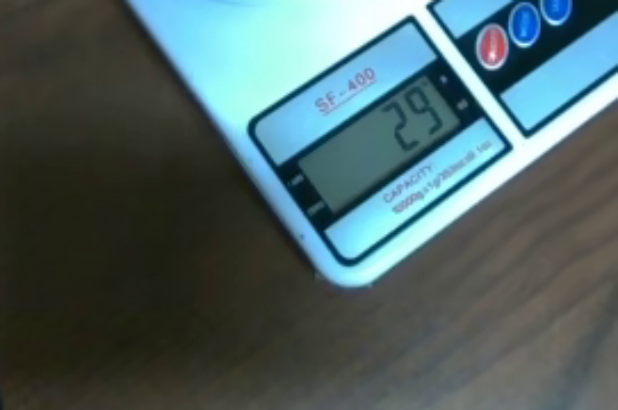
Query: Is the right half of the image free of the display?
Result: No
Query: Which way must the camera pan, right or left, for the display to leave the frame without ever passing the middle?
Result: Left
